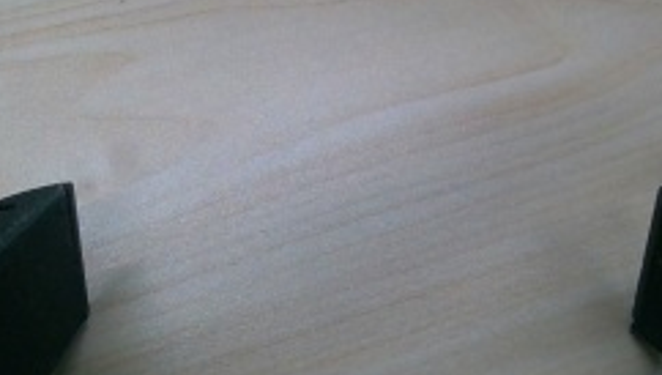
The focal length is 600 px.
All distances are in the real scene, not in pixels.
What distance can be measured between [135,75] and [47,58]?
19mm

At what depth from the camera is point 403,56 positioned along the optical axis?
0.124 meters

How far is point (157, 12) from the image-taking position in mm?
127

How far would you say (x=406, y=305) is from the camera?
0.101 m

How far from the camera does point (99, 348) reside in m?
0.096

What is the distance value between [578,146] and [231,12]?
0.076 metres

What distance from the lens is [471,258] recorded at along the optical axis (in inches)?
4.12

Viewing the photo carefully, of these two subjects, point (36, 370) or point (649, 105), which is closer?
point (36, 370)

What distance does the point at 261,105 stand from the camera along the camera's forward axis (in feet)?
0.384

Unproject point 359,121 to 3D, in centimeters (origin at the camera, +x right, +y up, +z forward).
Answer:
(0.5, 1.3, 11.6)

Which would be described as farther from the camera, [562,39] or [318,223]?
[562,39]

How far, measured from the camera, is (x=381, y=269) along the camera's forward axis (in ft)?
0.338

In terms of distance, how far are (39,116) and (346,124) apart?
6.0 cm

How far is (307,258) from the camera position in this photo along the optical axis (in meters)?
0.103

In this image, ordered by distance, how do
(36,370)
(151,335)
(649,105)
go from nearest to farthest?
1. (36,370)
2. (151,335)
3. (649,105)

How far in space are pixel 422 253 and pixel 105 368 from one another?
0.056 m

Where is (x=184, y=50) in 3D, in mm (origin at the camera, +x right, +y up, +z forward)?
(-31, 29, 122)

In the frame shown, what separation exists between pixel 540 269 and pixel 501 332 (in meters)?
0.014

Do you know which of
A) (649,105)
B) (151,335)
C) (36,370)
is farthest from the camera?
(649,105)

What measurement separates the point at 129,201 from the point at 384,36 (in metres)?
0.062

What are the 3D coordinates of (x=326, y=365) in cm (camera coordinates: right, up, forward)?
(-0.1, -2.9, 9.6)

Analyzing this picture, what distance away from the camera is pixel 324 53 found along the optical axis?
4.85 inches

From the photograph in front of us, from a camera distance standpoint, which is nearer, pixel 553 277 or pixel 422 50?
pixel 553 277
